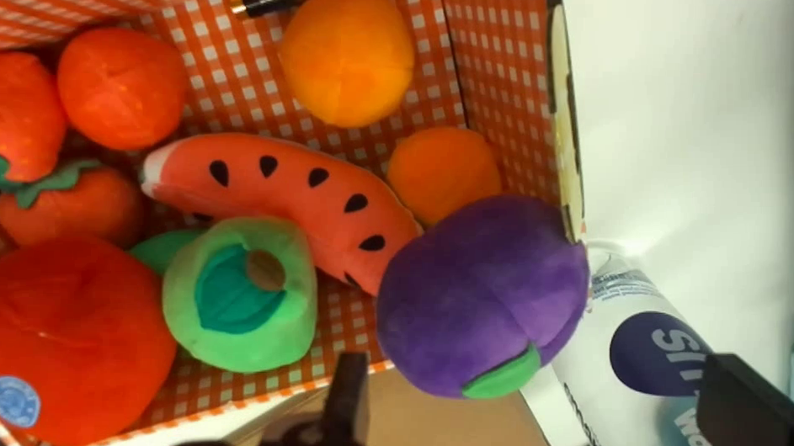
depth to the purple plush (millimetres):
207
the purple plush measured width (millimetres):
75
